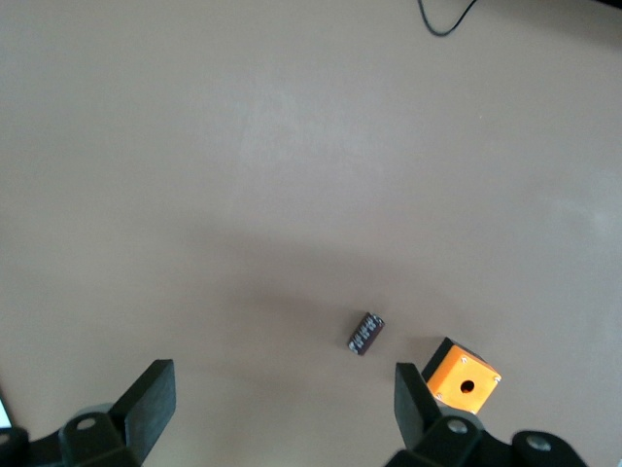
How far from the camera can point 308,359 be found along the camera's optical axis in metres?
0.60

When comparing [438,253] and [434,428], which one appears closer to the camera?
[434,428]

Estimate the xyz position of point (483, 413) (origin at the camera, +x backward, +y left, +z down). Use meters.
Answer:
(-0.622, -0.283, 0.298)

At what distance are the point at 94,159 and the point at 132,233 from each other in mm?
119

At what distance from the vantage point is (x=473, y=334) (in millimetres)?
601

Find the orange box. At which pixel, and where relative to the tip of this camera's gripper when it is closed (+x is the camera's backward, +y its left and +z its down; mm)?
[462, 376], offset (-384, -228, 147)

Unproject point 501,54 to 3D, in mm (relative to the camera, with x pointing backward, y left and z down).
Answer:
(-539, -273, -260)

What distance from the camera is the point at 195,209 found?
0.56 metres

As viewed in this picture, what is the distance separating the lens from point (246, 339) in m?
0.59

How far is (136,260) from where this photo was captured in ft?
1.86

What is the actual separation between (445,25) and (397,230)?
0.30 m

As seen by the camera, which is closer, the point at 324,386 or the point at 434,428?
the point at 434,428

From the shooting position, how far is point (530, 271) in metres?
0.59

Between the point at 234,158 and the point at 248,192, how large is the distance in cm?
5.3

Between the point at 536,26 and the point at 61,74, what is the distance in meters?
0.68

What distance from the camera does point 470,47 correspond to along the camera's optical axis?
21.11 inches

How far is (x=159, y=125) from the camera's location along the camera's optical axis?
53.9 cm
